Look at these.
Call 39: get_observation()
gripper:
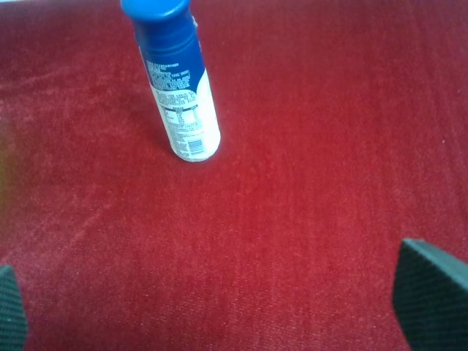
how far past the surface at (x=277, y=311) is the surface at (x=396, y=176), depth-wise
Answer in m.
about 0.06 metres
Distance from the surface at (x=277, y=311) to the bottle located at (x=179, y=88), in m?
about 0.20 metres
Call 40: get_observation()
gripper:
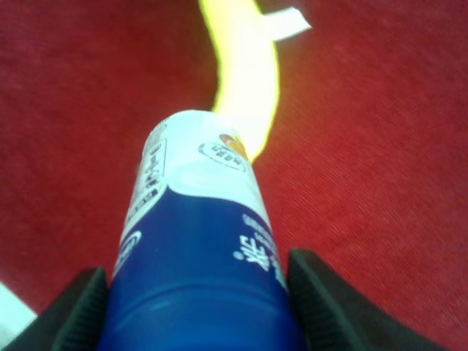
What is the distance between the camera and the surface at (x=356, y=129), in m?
about 0.39 metres
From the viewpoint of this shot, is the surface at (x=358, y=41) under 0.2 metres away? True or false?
false
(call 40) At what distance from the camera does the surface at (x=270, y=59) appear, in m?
about 0.37 metres
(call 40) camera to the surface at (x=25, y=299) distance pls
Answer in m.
about 0.43 metres
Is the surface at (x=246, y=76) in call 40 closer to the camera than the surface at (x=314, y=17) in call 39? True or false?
true
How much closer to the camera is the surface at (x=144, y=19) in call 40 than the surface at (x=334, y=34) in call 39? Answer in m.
0.14 metres
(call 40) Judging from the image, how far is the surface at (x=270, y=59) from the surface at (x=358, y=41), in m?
about 0.08 metres
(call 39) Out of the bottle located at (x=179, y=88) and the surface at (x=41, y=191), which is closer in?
the bottle located at (x=179, y=88)
